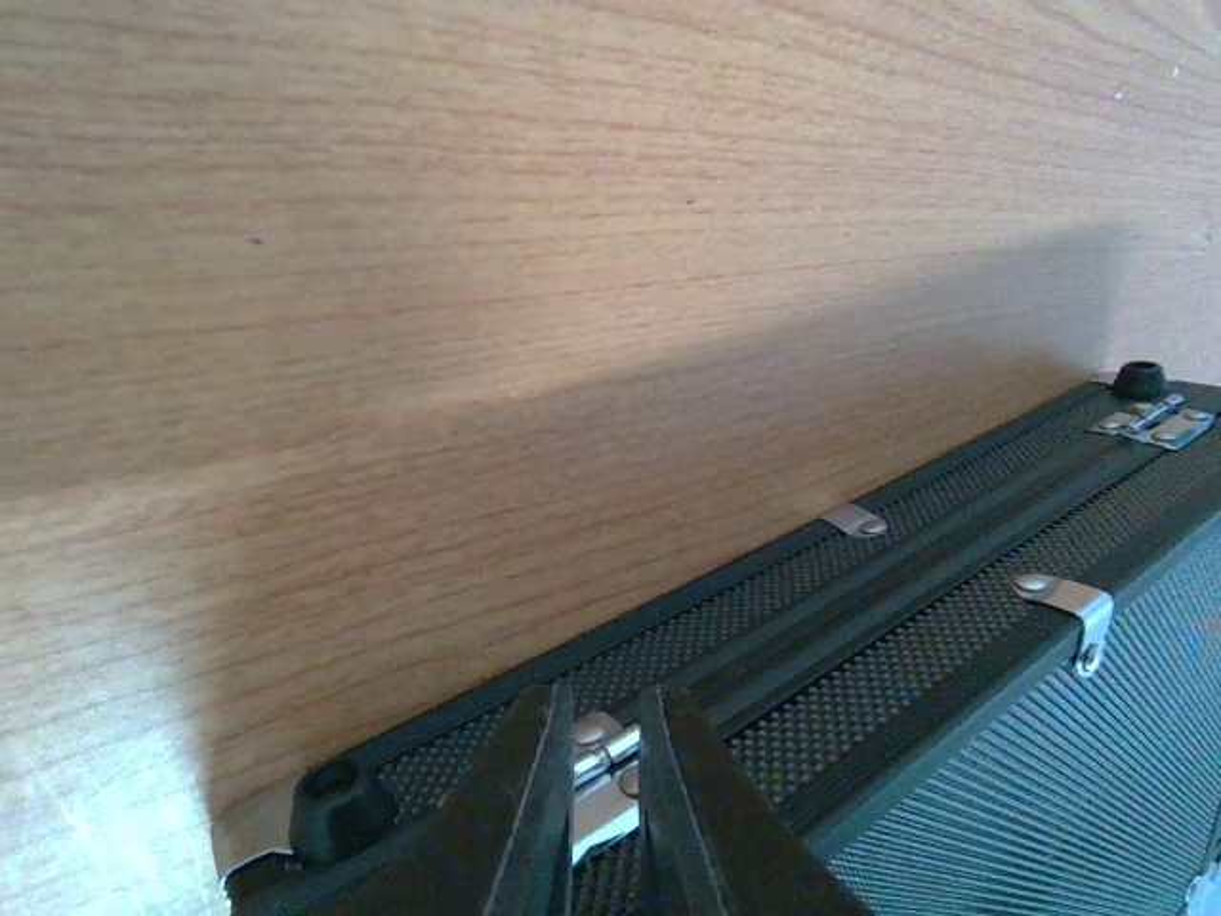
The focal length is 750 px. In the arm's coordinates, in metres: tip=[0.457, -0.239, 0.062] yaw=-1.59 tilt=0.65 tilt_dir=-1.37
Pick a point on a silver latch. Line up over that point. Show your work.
Silver latch: pixel (603, 771)
Spot straight below the gripper: (455, 598)
Offset right in the image ≈ 0.008 m
Offset up in the image ≈ -0.019 m
Image right, in the arm's axes = (cos(yaw), sin(yaw)) = (cos(-1.59), sin(-1.59)) = (-0.019, -1.000)
Image up, in the arm's axes = (-sin(yaw), cos(yaw)) = (1.000, -0.019)
Move = offset right × image right + offset up × image up = 0.008 × (-0.019, -1.000) + (-0.019) × (1.000, -0.019) = (-0.019, -0.008) m
Goal = tip + move = (0.457, -0.239) + (-0.019, -0.008) = (0.438, -0.247) m
Length of the move = √((-0.019)² + (-0.008)²) = 0.021 m
Lined up before the move (within 0.02 m)? 0.021 ≥ 0.02, so no
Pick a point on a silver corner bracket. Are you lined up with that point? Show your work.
Silver corner bracket: pixel (859, 523)
Spot straight below the gripper: (455, 598)
Offset right in the image ≈ 0.099 m
Offset up in the image ≈ -0.006 m (measured in the arm's xy plane; from this camera angle, the point appears above the landing spot)
Image right, in the arm's axes = (cos(yaw), sin(yaw)) = (cos(-1.59), sin(-1.59)) = (-0.019, -1.000)
Image up, in the arm's axes = (-sin(yaw), cos(yaw)) = (1.000, -0.019)
Move = offset right × image right + offset up × image up = 0.099 × (-0.019, -1.000) + (-0.006) × (1.000, -0.019) = (-0.008, -0.099) m
Goal = tip + move = (0.457, -0.239) + (-0.008, -0.099) = (0.449, -0.338) m
Length of the move = √((-0.008)² + (-0.099)²) = 0.099 m
Lined up (within 0.02 m)? 0.099 ≥ 0.02, so no
